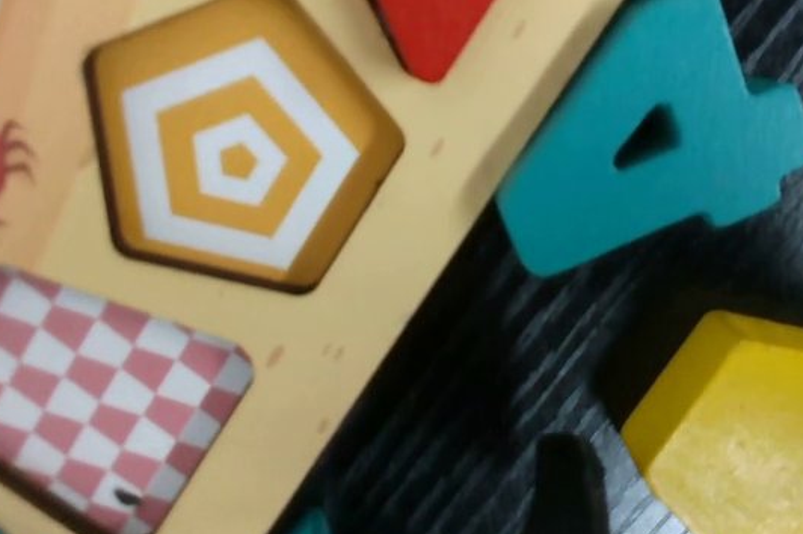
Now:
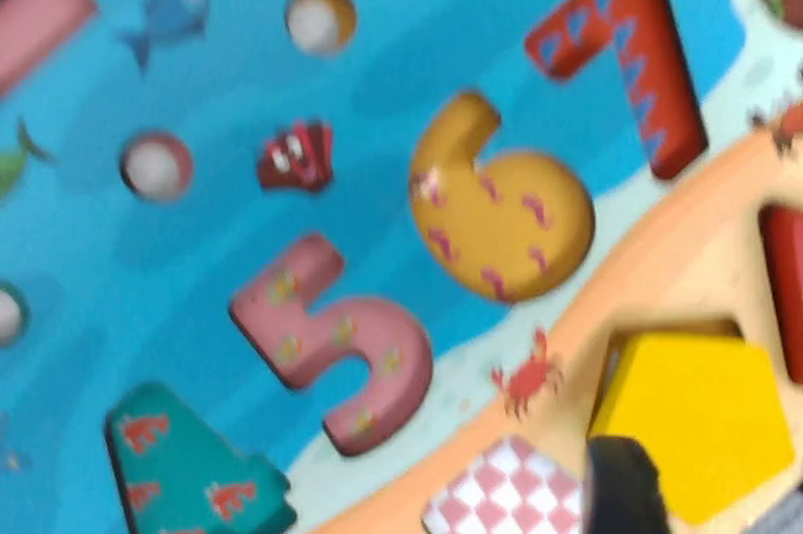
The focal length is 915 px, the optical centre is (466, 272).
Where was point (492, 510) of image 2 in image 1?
[38, 380]
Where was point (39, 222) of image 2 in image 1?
out of view
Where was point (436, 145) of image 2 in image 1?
out of view
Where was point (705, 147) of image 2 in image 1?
out of view
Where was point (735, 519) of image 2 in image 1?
[391, 302]
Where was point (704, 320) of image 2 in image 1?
[229, 4]
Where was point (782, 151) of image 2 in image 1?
out of view
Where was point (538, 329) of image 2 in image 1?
out of view
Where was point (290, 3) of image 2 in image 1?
out of view
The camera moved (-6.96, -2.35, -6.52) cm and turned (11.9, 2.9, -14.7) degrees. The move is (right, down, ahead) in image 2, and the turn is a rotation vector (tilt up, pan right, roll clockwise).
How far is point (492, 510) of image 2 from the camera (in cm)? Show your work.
In image 1: (38, 380)
Lens distortion: small
Without the rotation = (38, 380) rotated by (-11.9, -2.9, 14.7) degrees = (-75, 456)
Shift in x = -75 - 492 = -567 px
Pixels from centre = -75 - 466 = -541 px
Depth = (focal length * move right - pixels from centre * move ahead) / shift = (915 * (-6.96) - (-541) * (-6.52)) / (-567) = (-6368.4 - 3527.32) / (-567) = -9895.72 / (-567) = 17.5 cm
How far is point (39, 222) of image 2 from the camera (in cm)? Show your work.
In image 1: out of view, so can't triangulate
Estimated depth: about 15.9 cm
